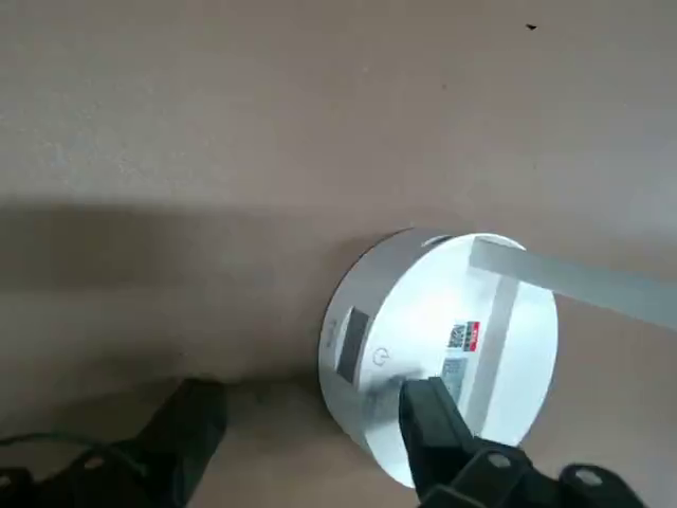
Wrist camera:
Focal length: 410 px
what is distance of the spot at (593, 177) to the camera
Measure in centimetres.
26.4cm.
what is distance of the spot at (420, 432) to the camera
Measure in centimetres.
11.1cm.
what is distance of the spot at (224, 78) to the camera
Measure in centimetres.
15.3cm.
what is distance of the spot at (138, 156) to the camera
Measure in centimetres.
14.3cm.
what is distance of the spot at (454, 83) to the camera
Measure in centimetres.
20.3cm.
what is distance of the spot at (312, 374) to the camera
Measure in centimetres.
18.6cm.
